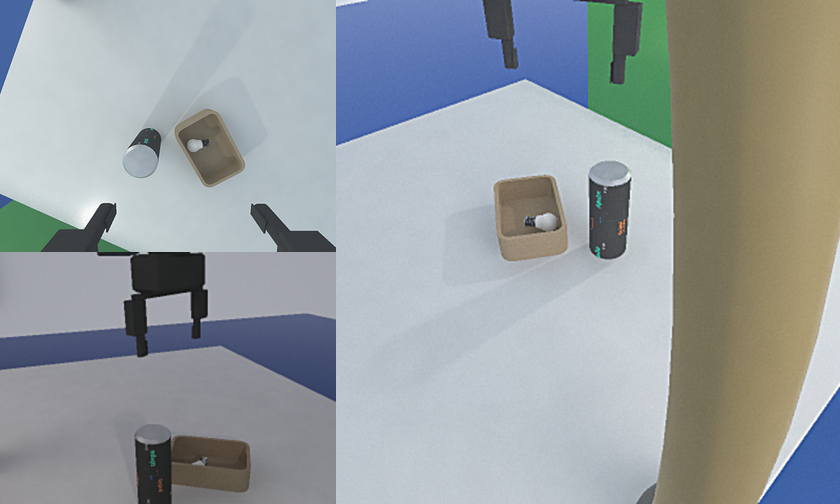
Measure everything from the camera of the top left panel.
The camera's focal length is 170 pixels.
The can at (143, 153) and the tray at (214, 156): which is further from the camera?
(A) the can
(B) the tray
(B) the tray

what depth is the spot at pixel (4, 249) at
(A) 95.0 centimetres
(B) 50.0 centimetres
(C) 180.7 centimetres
(B) 50.0 centimetres

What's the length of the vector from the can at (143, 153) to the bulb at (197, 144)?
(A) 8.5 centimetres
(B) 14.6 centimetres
(B) 14.6 centimetres

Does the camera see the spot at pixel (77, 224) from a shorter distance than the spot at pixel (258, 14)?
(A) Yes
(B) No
(B) No

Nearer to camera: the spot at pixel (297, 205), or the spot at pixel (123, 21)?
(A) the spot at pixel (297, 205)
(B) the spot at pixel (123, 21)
(B) the spot at pixel (123, 21)

